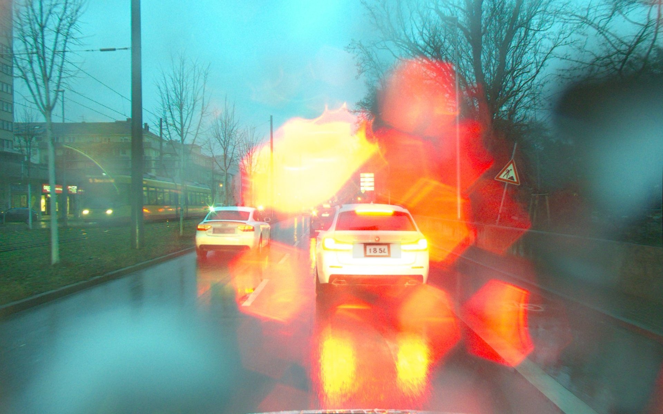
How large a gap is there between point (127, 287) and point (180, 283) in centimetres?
429

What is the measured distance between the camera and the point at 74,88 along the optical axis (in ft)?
40.1

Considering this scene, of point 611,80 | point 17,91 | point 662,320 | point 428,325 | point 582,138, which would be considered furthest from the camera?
point 582,138

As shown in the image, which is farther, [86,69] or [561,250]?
[86,69]

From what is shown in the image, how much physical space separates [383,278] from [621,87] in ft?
29.9

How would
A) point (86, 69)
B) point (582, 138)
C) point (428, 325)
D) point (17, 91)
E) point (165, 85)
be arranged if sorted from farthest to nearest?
point (165, 85)
point (582, 138)
point (86, 69)
point (17, 91)
point (428, 325)

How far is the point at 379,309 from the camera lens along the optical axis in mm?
8054

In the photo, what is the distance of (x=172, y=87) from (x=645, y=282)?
18093 mm

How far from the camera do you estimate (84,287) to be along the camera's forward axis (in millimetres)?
9636

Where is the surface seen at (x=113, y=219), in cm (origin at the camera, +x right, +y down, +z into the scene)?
(-1326, 92, 3303)

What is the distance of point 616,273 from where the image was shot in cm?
932

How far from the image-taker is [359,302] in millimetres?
8060

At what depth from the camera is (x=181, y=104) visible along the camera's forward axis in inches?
865

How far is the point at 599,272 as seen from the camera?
9.87 metres

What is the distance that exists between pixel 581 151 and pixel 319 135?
58.8 meters

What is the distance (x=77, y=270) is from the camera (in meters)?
11.3

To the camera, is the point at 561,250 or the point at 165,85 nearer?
the point at 561,250

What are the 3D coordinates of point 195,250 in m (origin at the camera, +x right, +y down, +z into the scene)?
(-3.69, 1.18, 14.59)

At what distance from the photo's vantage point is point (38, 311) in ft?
25.4

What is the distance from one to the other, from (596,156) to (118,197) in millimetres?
28267

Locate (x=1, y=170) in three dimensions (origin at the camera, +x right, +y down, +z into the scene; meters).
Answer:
(-32.69, -3.12, 54.33)

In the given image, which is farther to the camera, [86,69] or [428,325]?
[86,69]

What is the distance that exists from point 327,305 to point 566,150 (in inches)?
461
